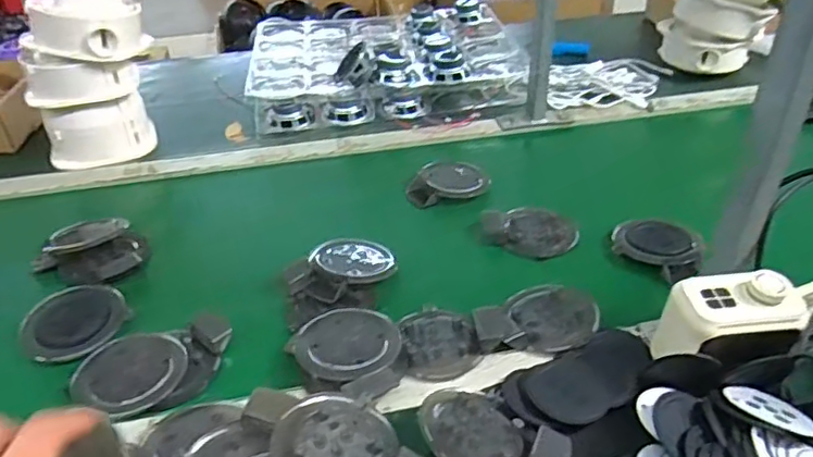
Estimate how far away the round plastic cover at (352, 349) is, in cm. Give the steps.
Edges: (289, 342), (402, 342)
True span ≈ 9.8 cm
Span in the image = 402 - 289 = 113 px
Focal length ≈ 610 px
Depth = focal length · true span / span in the image = 610 · 9.8 / 113 = 52.9 cm
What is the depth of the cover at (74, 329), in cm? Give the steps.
Edges: (21, 346), (125, 299)
True span ≈ 10.6 cm
Span in the image = √((125 - 21)² + (346 - 299)²) = 114 px
Depth = focal length · true span / span in the image = 610 · 10.6 / 114 = 56.7 cm
